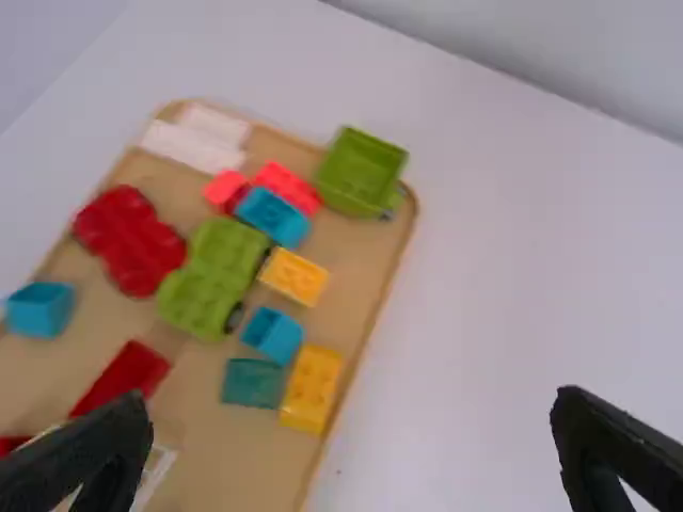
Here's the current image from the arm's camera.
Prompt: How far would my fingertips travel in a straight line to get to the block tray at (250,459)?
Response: 244 millimeters

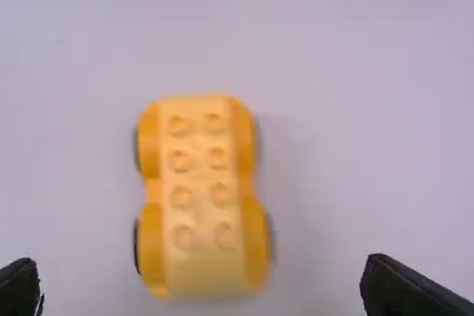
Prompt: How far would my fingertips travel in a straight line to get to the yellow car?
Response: 48 millimeters

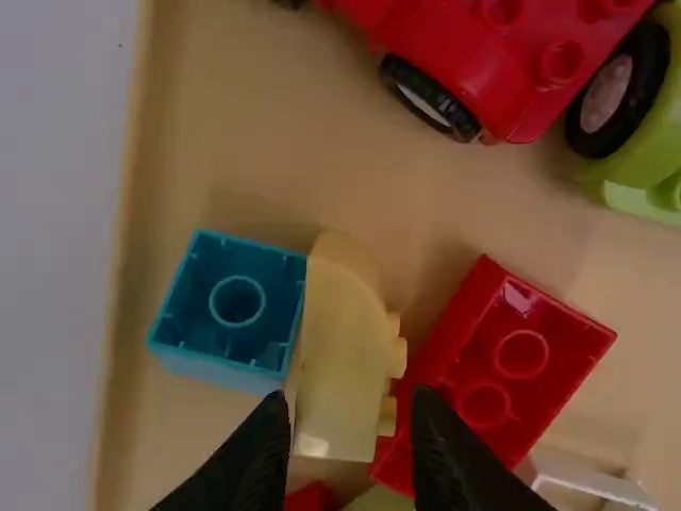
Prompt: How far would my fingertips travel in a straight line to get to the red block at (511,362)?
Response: 43 millimeters

